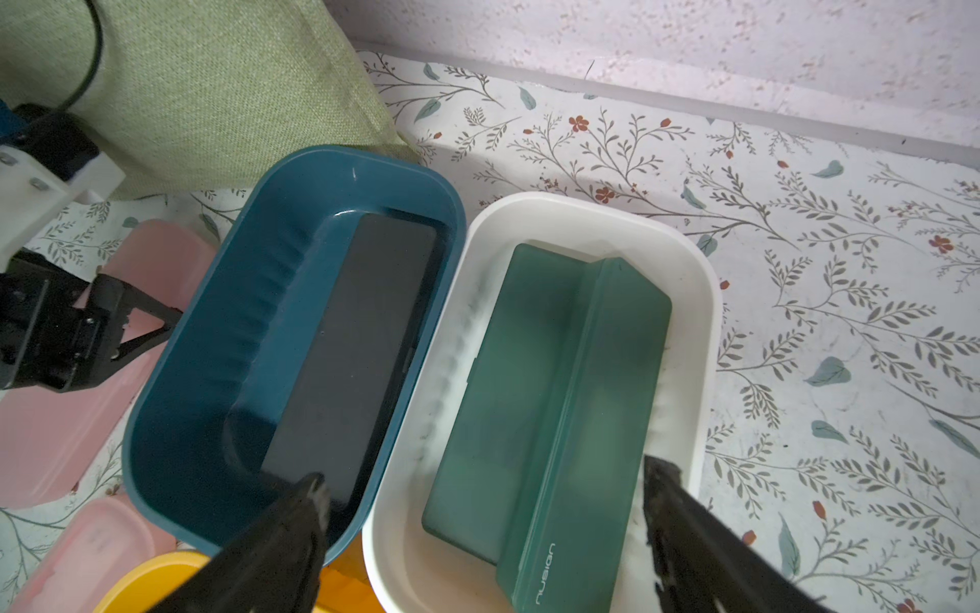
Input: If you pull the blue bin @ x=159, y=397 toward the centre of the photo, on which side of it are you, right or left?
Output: right
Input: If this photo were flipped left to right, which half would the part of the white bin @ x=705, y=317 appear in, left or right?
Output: left
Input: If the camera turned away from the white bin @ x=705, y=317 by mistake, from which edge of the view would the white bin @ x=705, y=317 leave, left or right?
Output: right
